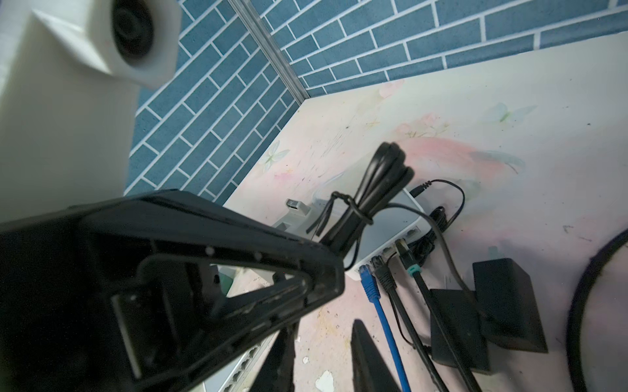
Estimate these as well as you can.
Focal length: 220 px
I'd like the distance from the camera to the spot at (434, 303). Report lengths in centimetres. The spot at (434, 303) sits 17.4 cm from the camera.
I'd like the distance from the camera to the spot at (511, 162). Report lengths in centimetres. The spot at (511, 162) sits 23.2 cm from the camera.
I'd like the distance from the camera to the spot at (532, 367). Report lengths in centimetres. The spot at (532, 367) sits 14.8 cm from the camera.
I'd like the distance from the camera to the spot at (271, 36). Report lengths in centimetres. The spot at (271, 36) sits 61.8 cm from the camera.
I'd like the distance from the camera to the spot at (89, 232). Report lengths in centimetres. The spot at (89, 232) sits 5.9 cm from the camera.
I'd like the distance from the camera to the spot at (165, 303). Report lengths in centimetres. The spot at (165, 303) sits 7.4 cm from the camera.
